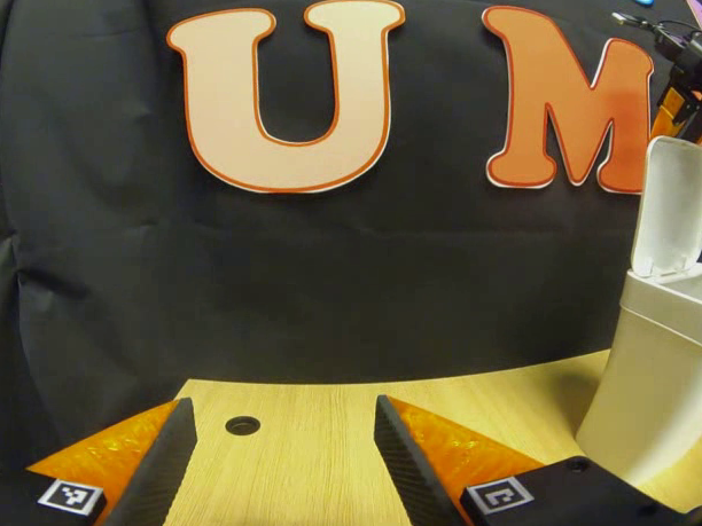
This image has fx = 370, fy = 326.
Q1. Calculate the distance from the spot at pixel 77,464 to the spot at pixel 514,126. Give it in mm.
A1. I'd say 573 mm.

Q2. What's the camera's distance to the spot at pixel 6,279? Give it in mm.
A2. That's 304 mm.

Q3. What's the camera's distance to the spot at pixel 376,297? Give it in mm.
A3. Its depth is about 545 mm.

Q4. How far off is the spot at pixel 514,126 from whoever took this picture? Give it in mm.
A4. Roughly 452 mm.

